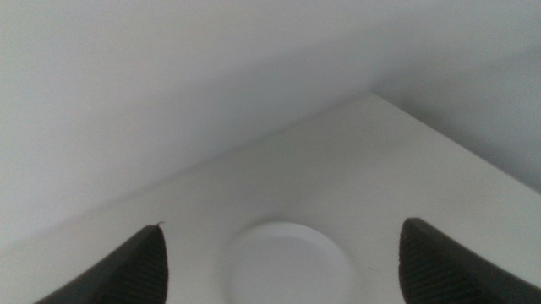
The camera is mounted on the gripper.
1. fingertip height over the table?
Roughly 409 mm.
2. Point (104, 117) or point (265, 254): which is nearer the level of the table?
Point (265, 254).
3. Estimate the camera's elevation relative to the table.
Roughly 509 mm.
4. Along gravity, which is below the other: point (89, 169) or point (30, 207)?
Point (30, 207).
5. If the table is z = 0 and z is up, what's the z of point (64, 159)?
Roughly 129 mm.
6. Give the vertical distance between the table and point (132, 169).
Roughly 61 mm.
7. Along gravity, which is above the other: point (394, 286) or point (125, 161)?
Point (125, 161).
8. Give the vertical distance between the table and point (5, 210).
Roughly 83 mm.
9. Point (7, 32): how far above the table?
Roughly 324 mm.
